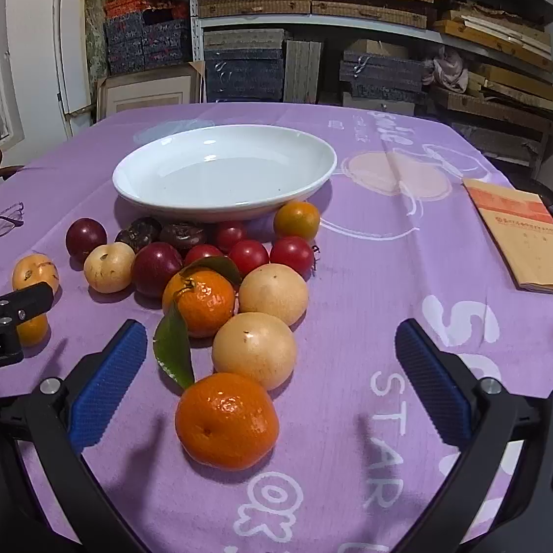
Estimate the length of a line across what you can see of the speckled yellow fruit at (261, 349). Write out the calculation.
Physical span ~ 4.4 cm
Edge pixels: (216, 333), (295, 361)
Apparent span = sqrt((295 - 216)**2 + (361 - 333)**2) = 84 px
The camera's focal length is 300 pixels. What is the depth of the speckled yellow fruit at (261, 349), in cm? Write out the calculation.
Distance from the camera = focal length * physical span / apparent span = 300 * 4.4 / 84 = 15.7 cm
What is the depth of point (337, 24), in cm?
108.6
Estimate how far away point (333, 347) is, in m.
0.182
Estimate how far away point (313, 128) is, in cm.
54.8
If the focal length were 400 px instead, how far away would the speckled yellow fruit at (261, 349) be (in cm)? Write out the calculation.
Distance from the camera = focal length * physical span / apparent span = 400 * 4.4 / 84 = 21.0 cm
